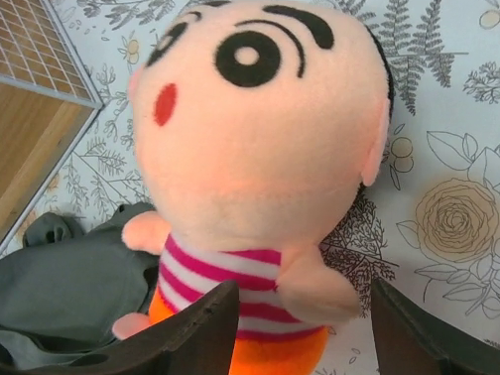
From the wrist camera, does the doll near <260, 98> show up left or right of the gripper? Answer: Left
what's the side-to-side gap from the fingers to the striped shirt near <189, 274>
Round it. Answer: 5 centimetres to the left
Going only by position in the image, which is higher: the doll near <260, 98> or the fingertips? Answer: The doll near <260, 98>
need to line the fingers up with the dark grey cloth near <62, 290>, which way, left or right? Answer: Left
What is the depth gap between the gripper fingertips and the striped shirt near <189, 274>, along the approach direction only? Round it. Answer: Roughly 1 centimetre
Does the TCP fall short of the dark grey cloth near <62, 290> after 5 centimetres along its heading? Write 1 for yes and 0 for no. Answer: 1
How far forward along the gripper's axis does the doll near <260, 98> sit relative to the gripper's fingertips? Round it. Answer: Roughly 3 centimetres
